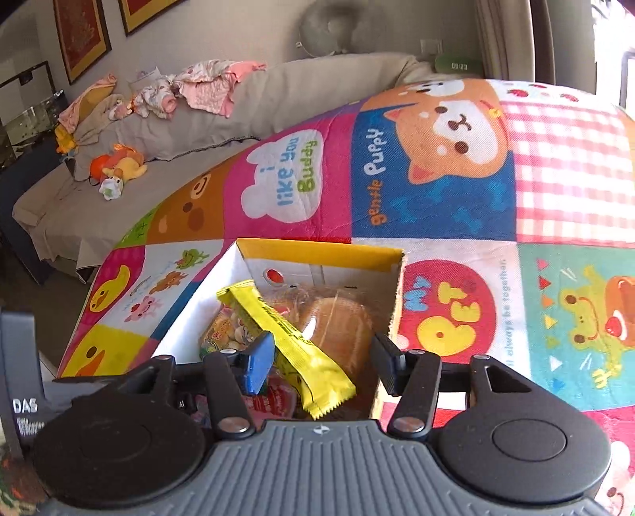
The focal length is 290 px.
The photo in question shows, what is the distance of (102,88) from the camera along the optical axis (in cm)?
123.4

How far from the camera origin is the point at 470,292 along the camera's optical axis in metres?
0.279

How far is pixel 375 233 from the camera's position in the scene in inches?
14.05

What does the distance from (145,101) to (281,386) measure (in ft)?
4.830

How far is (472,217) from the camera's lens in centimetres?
31.1

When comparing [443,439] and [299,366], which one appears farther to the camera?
[299,366]

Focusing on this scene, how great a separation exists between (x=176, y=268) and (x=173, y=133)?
1.050m

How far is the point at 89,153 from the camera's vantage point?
4.663 ft

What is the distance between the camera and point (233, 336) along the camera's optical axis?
0.745 feet

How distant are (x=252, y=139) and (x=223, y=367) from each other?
1146 mm

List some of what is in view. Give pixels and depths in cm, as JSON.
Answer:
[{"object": "box", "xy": [317, 256], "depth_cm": 26.4}]

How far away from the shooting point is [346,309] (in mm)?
213

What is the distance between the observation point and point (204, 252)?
44.4 centimetres

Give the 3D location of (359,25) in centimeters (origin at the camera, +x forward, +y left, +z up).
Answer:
(77.2, -12.9, 84.0)

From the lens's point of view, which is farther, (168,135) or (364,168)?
(168,135)

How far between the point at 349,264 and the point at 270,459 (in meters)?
0.216

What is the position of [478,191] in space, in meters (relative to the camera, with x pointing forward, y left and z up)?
(0.302, -0.180, 0.088)
